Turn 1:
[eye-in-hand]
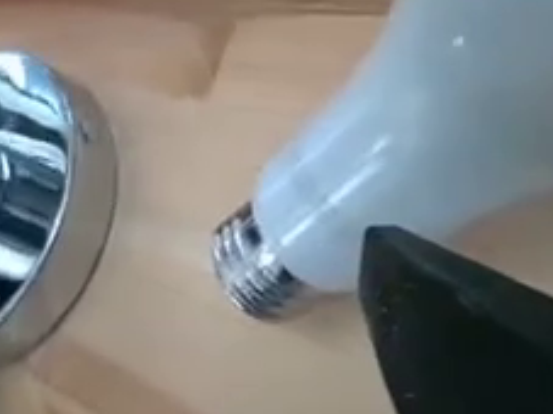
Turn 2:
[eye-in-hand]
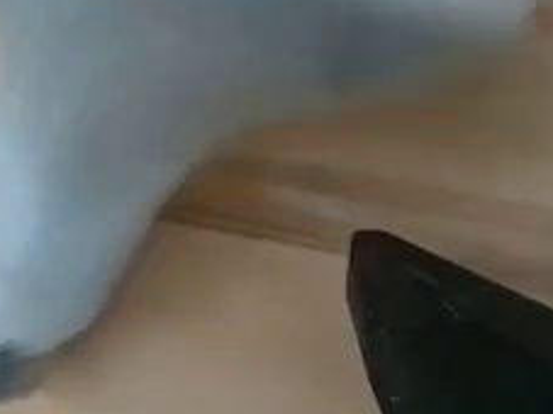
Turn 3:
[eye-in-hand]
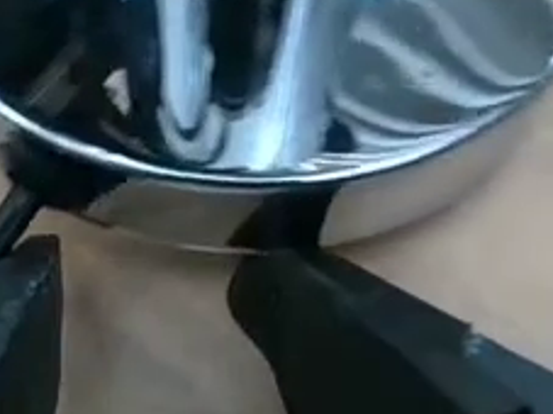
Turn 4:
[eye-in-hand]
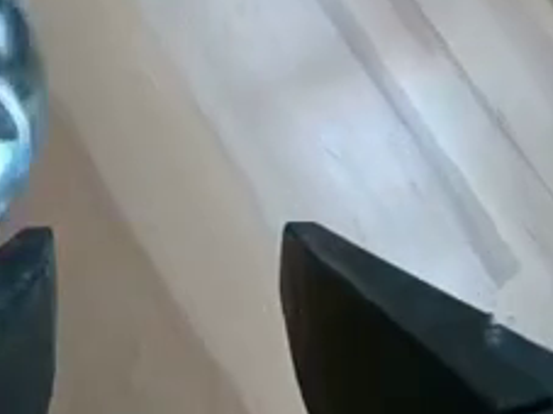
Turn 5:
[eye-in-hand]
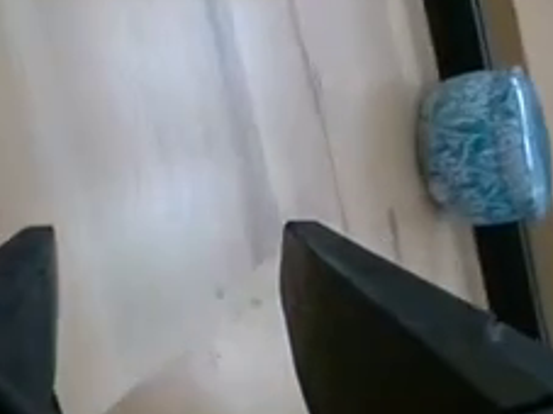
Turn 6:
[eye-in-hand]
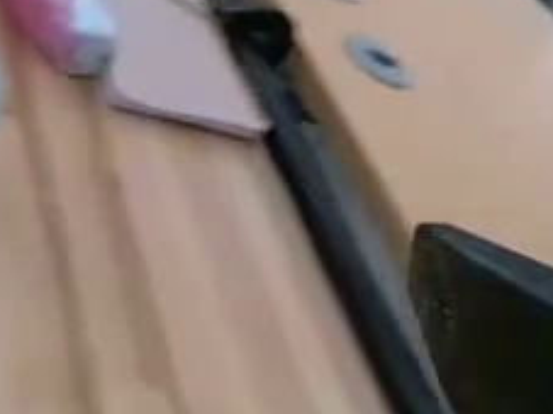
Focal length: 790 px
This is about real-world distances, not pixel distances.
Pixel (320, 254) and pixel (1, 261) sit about 236 millimetres from each other.
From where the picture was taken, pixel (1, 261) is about 379 millimetres away.
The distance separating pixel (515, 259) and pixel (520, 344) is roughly 14 millimetres.
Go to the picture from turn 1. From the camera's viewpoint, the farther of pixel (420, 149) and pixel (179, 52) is pixel (179, 52).
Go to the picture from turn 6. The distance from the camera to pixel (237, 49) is 653 millimetres.
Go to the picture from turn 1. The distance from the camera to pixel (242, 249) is 181 millimetres.
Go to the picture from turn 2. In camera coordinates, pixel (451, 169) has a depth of 135 millimetres.
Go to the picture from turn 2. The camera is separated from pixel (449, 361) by 88 millimetres.
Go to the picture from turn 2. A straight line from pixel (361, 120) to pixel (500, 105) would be 22 millimetres long.
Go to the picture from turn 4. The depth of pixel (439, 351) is 73 millimetres.
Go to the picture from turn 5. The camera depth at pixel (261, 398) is 203 millimetres.
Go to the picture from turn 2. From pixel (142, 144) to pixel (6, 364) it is 56 millimetres.
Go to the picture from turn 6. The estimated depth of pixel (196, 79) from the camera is 580 millimetres.
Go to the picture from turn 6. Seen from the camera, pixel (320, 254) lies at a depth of 550 millimetres.
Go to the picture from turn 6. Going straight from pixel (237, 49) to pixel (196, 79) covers 85 millimetres.
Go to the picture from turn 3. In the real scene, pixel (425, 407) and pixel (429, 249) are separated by 43 millimetres, point to point.
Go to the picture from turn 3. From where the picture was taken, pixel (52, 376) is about 91 millimetres away.
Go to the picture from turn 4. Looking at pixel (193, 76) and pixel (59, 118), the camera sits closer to pixel (59, 118).
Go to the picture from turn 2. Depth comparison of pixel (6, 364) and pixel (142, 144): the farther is pixel (6, 364).
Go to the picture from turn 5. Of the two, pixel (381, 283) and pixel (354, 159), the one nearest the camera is pixel (381, 283).
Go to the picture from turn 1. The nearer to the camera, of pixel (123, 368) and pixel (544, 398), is pixel (544, 398).
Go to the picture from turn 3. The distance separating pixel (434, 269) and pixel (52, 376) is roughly 50 millimetres.
